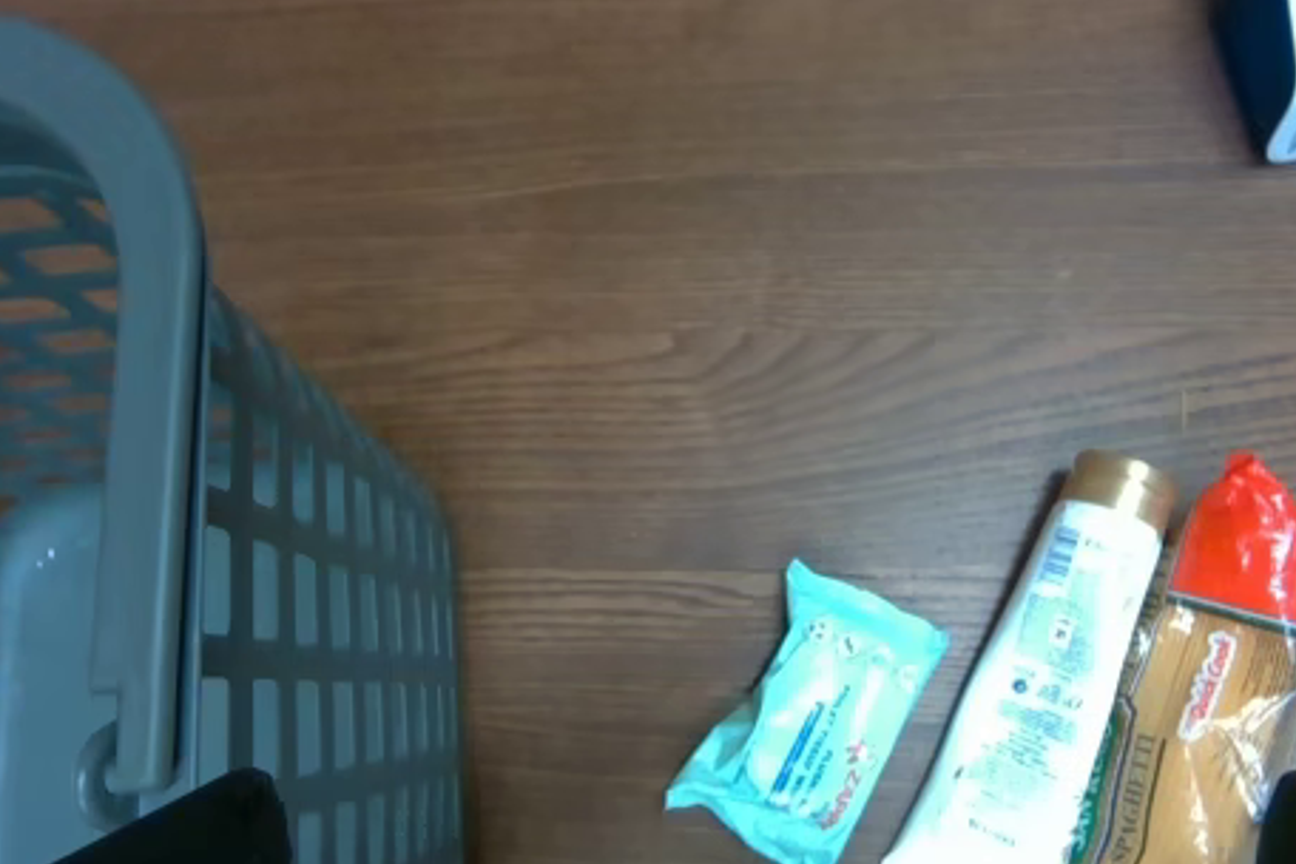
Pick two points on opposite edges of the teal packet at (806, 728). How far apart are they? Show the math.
Real span ≈ 12.2 cm
Edges: (745, 840), (877, 598)
Span in the image = √((877 - 745)² + (840 - 598)²) = 276 px
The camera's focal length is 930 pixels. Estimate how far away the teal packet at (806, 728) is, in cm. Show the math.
Distance = focal length · real span / span in the image = 930 · 12.2 / 276 = 41.1 cm
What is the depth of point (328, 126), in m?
0.516
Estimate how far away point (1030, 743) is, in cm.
39.2
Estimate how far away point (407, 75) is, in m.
0.519
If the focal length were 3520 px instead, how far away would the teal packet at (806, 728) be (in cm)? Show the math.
Distance = focal length · real span / span in the image = 3520 · 12.2 / 276 = 155.6 cm
